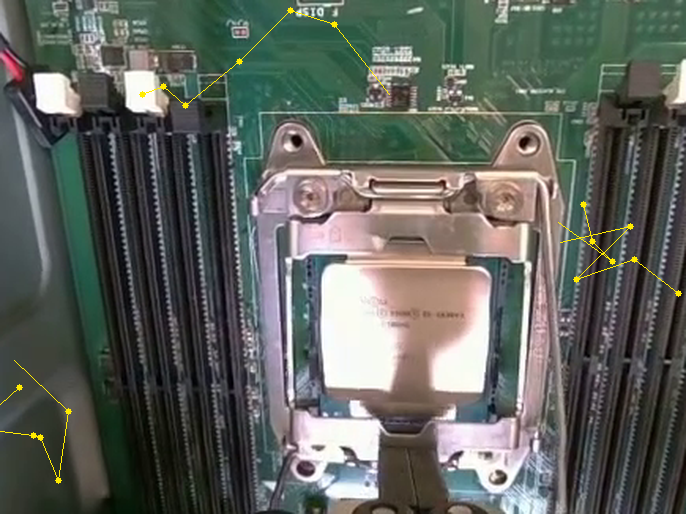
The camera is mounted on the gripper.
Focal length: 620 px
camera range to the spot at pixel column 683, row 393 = 15.8 centimetres
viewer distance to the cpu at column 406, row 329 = 15.7 centimetres
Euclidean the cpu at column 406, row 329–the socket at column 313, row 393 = 3.3 centimetres
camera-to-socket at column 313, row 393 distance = 16.8 centimetres
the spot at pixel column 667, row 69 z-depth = 13.9 centimetres
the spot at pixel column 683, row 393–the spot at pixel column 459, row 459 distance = 6.2 centimetres
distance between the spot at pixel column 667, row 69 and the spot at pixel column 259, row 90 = 9.4 centimetres
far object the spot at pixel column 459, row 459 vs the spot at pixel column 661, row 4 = the spot at pixel column 459, row 459
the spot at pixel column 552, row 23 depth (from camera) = 14.1 centimetres
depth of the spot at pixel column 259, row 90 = 15.2 centimetres
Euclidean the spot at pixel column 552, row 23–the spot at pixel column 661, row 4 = 2.3 centimetres
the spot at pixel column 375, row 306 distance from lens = 15.6 centimetres
